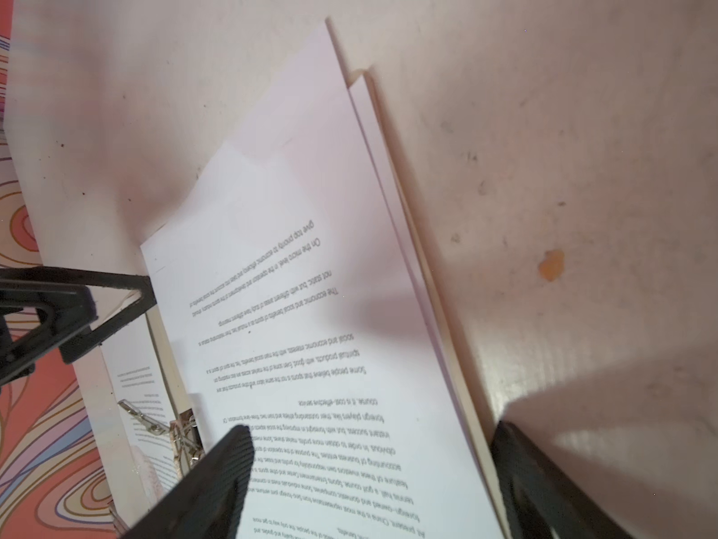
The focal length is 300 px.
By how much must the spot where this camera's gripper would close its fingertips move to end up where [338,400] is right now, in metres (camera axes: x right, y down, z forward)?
(-0.012, 0.005, 0.042)

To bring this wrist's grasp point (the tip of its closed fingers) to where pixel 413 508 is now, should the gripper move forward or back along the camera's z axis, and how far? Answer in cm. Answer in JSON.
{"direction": "forward", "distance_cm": 2.8}

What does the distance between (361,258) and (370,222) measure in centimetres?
1.4

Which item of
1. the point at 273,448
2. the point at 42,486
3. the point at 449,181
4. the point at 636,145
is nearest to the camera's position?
the point at 636,145

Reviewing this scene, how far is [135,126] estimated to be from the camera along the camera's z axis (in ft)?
0.724

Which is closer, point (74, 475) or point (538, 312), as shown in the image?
point (538, 312)

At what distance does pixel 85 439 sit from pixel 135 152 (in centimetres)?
69.1

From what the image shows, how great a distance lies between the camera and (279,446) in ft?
0.576

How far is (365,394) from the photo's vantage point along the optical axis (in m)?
0.126

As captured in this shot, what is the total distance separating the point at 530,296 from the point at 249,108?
0.136m

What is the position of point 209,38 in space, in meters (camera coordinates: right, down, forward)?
(-0.072, -0.105, 0.149)

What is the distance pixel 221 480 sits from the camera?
0.077m

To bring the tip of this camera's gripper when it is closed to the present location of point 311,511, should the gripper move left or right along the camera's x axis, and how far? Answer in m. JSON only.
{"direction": "left", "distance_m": 0.029}

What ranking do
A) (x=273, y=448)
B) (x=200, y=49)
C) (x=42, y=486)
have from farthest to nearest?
1. (x=42, y=486)
2. (x=273, y=448)
3. (x=200, y=49)

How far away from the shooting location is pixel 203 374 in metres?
0.219

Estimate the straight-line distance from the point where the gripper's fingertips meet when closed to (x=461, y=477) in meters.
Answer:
0.041

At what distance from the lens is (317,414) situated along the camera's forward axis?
0.148 m

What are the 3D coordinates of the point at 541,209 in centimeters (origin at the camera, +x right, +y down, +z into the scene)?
(4.8, -1.5, 7.7)

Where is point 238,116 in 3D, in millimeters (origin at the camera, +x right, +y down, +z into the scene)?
(-57, -68, 146)

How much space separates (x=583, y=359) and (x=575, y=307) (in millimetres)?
13

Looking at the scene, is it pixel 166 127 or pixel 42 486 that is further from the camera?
pixel 42 486

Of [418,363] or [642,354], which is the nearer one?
[642,354]

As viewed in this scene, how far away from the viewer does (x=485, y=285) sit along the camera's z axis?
0.090 m

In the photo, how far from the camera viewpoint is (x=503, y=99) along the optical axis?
0.257 feet

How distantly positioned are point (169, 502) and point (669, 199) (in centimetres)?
12.4

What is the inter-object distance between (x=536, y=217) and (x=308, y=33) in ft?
0.331

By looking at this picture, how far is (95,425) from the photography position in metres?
0.555
